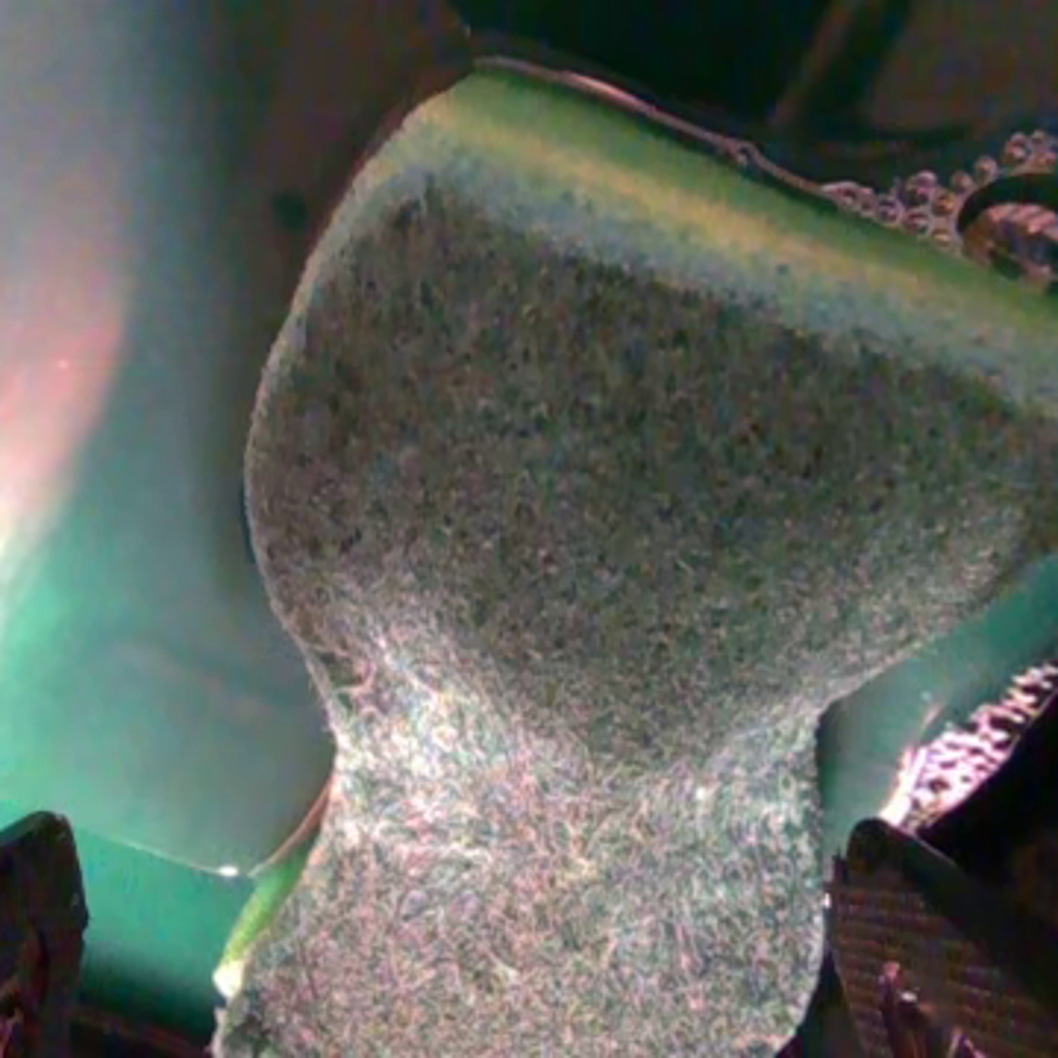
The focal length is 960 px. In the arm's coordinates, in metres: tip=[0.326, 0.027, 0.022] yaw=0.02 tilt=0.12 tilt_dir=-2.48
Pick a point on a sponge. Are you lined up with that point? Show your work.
Sponge: at (674, 442)
Spot straight below the gripper: (448, 850)
Gap right in the picture: about 0.016 m
Gap up in the picture: about 0.048 m
Picture right, in the arm's axes = (cos(yaw), sin(yaw)) = (cos(0.02), sin(0.02)) = (1.000, 0.020)
Picture up, in the arm's axes = (-sin(yaw), cos(yaw)) = (-0.020, 1.000)
Move = gap right * picture right + gap up * picture up = 0.016 * (1.000, 0.020) + 0.048 * (-0.020, 1.000) = (0.015, 0.048) m
New position = tip + move = (0.326, 0.027) + (0.015, 0.048) = (0.341, 0.075) m
Distance to move = sqrt(0.015^2 + 0.048^2) = 0.050 m
Lined up (within 0.02 m)? 0.050 >= 0.02, so no
